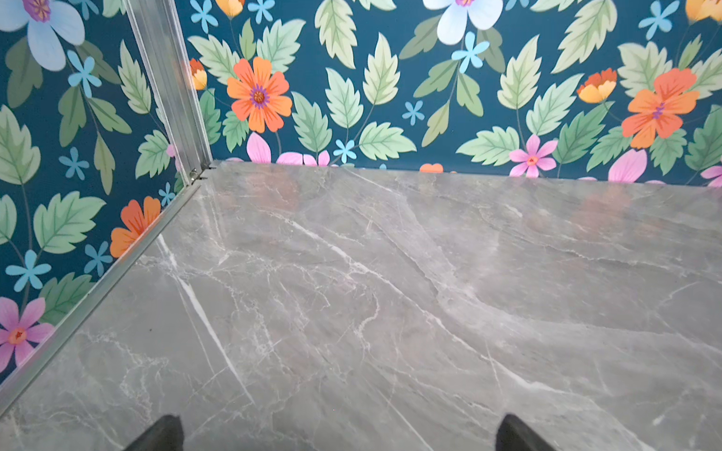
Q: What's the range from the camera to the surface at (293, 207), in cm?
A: The camera is 36.3 centimeters from the surface at (293, 207).
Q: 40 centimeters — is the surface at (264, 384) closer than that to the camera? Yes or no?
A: Yes
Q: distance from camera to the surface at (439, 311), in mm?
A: Approximately 252 millimeters.
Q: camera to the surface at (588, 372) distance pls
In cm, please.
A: Its depth is about 21.6 centimeters.
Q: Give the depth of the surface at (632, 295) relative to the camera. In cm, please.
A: The surface at (632, 295) sits about 27.4 centimeters away.
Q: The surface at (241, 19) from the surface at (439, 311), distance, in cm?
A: It's about 38.9 centimeters.
